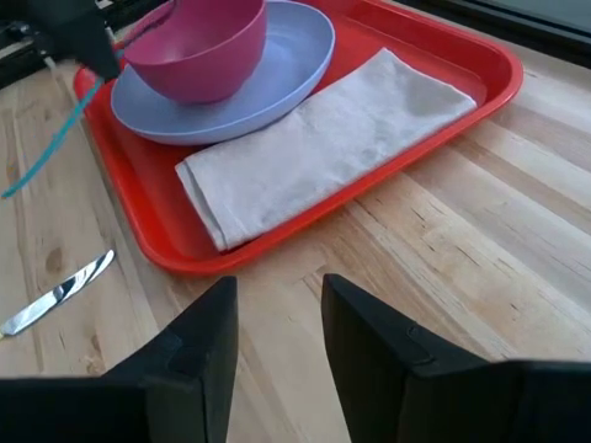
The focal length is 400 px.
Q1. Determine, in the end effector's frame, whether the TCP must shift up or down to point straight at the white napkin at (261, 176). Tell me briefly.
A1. You'd move down.

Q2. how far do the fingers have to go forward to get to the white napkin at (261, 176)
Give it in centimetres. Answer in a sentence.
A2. The white napkin lies ahead of the gripper tips, along the gripper axis, by 23.7 cm.

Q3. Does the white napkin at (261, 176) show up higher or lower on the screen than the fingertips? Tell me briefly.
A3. The white napkin at (261, 176) is higher in the camera image.

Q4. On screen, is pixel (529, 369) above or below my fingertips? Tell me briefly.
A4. In the photo, pixel (529, 369) is below the fingertips.

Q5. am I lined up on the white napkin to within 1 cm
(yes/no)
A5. no

